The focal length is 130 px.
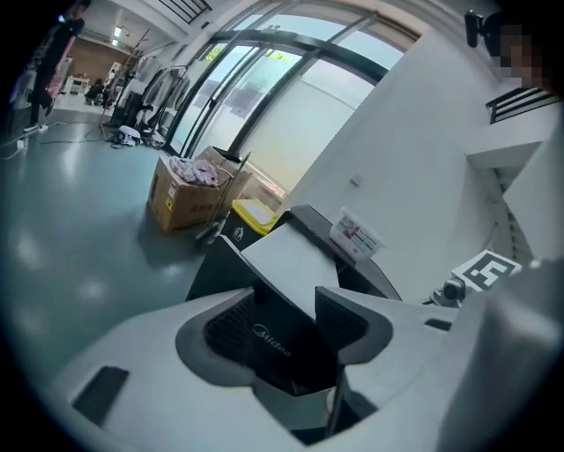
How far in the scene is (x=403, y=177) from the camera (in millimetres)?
863

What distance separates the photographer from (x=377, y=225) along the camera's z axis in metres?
1.004

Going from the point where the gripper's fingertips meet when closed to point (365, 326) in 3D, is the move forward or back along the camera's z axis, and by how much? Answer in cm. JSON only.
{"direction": "back", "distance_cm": 6.1}

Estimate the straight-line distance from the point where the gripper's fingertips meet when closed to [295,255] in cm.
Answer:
7.1

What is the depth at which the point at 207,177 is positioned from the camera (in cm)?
94.8

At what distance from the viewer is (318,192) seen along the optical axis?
1.076 m

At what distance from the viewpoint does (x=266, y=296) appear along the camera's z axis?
97mm

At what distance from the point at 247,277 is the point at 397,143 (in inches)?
55.90

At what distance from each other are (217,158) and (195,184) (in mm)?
421

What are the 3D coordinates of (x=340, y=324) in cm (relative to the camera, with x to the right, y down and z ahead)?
(3.4, 6.1, 6.5)

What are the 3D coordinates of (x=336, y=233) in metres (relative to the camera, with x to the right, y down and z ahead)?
(0.152, 0.028, 0.368)

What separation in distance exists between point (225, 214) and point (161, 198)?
657 mm

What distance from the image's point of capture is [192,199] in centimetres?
87.1

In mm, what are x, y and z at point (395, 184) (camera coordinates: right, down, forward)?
(936, -333, 896)

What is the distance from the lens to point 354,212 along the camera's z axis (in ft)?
3.390

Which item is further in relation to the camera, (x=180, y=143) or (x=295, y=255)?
(x=180, y=143)

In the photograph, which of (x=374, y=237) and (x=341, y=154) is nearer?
(x=374, y=237)

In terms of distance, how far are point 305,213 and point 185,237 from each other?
1.051m

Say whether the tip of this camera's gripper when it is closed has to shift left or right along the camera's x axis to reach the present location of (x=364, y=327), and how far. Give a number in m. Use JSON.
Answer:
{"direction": "right", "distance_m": 0.032}

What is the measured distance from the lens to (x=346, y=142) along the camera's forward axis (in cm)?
93.4

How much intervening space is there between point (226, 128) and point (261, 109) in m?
0.543

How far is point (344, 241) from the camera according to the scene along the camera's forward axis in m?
0.354

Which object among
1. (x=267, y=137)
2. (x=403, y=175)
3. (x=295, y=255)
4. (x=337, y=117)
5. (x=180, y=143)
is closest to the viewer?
(x=295, y=255)

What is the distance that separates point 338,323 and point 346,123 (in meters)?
1.324

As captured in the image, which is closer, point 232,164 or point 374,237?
point 374,237

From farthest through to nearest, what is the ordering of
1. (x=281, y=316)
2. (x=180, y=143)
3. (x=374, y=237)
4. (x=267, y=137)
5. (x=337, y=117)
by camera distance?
(x=180, y=143), (x=267, y=137), (x=337, y=117), (x=374, y=237), (x=281, y=316)

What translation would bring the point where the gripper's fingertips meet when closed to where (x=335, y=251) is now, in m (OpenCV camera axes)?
(0.121, 0.015, 0.205)
